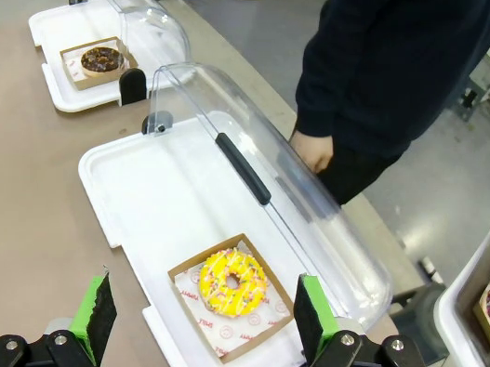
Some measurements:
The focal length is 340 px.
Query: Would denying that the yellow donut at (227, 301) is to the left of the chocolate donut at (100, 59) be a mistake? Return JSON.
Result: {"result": "no"}
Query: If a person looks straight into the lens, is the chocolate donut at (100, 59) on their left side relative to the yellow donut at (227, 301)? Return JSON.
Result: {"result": "no"}
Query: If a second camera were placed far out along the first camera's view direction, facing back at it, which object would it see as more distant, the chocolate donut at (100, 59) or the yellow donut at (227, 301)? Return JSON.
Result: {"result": "the yellow donut"}
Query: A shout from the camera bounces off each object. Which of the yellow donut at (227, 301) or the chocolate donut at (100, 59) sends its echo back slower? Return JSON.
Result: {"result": "the chocolate donut"}
